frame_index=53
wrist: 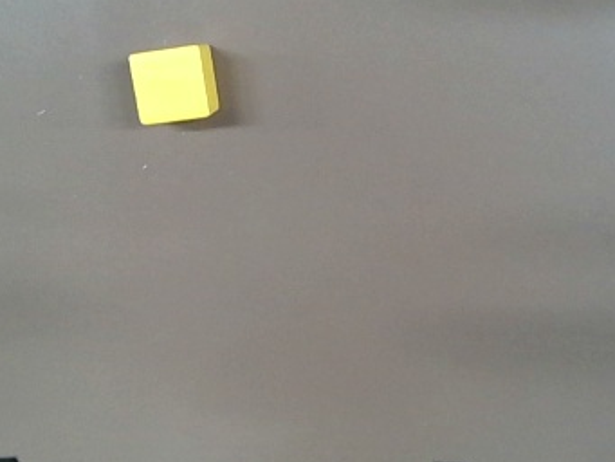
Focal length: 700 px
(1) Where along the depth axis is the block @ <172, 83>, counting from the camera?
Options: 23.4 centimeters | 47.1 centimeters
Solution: 47.1 centimeters
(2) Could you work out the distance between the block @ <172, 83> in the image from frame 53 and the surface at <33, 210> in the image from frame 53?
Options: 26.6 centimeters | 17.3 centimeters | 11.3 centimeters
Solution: 17.3 centimeters
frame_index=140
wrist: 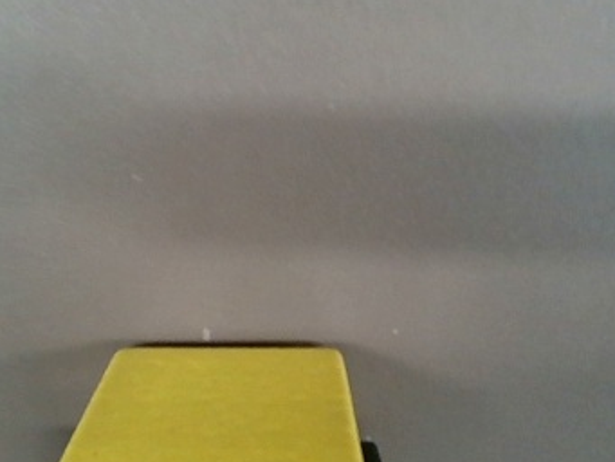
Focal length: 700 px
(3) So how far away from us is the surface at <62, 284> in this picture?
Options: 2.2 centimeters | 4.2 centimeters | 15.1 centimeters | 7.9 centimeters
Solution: 15.1 centimeters
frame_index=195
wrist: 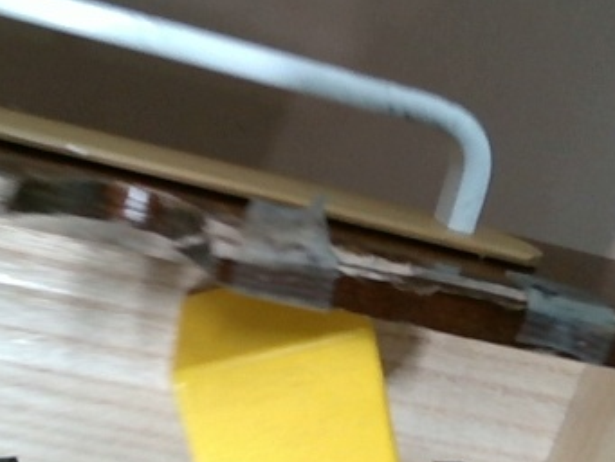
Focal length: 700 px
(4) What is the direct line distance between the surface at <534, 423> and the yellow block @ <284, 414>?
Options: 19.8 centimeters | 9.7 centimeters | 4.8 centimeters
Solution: 9.7 centimeters
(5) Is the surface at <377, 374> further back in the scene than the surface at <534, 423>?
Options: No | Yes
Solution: No
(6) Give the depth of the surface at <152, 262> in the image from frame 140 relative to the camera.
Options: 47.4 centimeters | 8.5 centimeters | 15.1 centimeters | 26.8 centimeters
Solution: 15.1 centimeters
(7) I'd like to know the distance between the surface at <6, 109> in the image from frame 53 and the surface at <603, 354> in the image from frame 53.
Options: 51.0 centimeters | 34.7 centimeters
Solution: 51.0 centimeters
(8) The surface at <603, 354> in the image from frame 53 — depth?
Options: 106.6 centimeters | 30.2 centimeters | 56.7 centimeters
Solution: 56.7 centimeters
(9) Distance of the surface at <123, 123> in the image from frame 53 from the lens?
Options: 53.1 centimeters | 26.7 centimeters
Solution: 53.1 centimeters
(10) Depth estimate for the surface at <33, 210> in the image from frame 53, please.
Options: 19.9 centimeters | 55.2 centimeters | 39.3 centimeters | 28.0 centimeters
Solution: 55.2 centimeters
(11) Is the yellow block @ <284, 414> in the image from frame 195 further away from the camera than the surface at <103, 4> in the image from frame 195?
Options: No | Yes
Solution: No
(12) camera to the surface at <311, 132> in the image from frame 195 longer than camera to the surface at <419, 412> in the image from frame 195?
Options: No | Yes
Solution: Yes
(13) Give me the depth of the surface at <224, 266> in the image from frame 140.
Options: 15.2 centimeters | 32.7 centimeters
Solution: 15.2 centimeters
